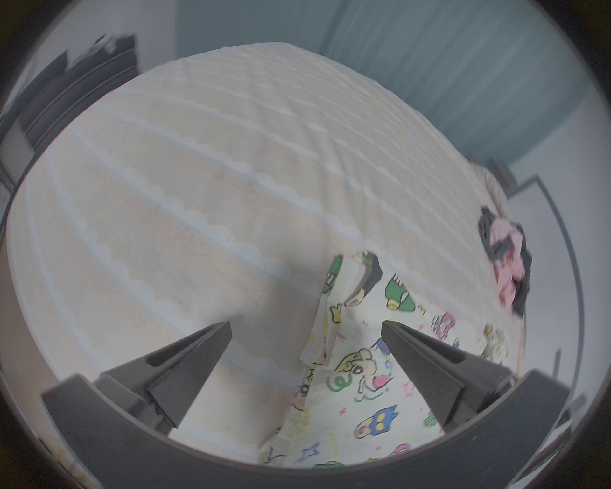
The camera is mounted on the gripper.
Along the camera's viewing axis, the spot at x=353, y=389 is 10.6 cm out.
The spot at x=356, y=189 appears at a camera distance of 21.0 cm.
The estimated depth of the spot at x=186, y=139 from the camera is 15.6 cm.
